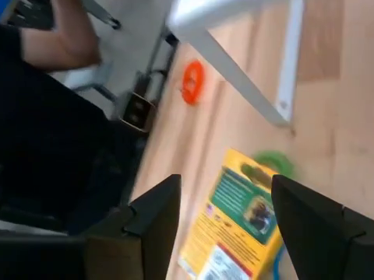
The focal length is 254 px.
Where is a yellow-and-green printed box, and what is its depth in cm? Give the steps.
Location: (235, 222)
Edge pixels: (202, 208), (281, 246)
Apparent span = √((281 - 202)² + (246 - 208)²) = 88 px
Physical span ≈ 6.9 cm
Depth = focal length · physical span / apparent span = 254 · 6.9 / 88 = 19.9 cm
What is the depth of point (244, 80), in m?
0.168
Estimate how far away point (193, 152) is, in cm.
28.2
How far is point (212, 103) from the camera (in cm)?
29.5
